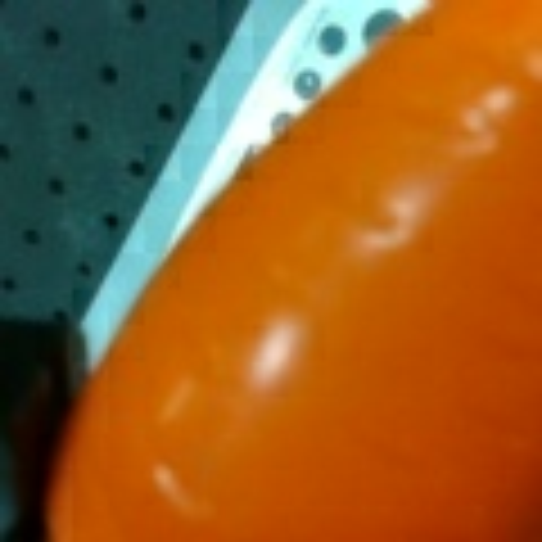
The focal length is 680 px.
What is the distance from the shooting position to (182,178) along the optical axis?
0.258m

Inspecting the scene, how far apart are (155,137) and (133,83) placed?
23 millimetres

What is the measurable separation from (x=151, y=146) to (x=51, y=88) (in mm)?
54

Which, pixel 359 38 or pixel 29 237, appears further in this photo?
pixel 29 237

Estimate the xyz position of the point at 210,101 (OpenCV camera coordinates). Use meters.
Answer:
(-0.030, -0.069, 0.249)

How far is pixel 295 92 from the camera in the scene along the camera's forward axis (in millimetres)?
218

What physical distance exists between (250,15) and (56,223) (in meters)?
0.122

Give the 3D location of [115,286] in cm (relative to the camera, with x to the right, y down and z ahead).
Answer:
(-7.3, -0.2, 28.0)

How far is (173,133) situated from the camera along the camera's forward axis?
0.264 m

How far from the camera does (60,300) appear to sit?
299mm

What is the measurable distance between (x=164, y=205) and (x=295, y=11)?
85 mm

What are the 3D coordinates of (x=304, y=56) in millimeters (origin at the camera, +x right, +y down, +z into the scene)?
(4, -74, 214)

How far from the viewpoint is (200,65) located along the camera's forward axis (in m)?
0.257

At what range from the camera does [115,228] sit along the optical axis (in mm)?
282

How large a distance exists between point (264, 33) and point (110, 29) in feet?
0.232

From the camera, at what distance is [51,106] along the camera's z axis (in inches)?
11.31

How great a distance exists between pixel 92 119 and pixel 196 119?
5.4cm

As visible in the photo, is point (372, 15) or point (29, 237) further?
point (29, 237)

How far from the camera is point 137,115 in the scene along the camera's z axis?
270 mm

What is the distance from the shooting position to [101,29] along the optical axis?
27.2cm
